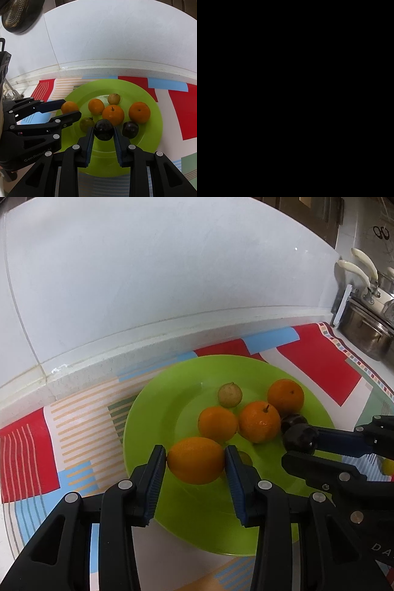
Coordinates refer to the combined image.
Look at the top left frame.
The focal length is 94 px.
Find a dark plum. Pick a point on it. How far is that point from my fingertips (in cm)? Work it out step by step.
Where the fingertips would meet: at (104, 129), depth ≈ 12.9 cm
Dark plum: at (104, 131), depth ≈ 10.8 cm
Ahead = object depth - fingertip depth = 10.8 - 12.9 = -2.1 cm
Right of the fingertips ≈ -0.1 cm
Down from the fingertips ≈ -0.4 cm
Straight-line distance = √(ahead² + right² + down²) = √((-2.1)² + (-0.1)² + (-0.4)²) = 2.1 cm
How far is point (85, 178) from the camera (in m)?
0.119
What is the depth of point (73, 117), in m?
0.137
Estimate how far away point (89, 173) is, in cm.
11.1
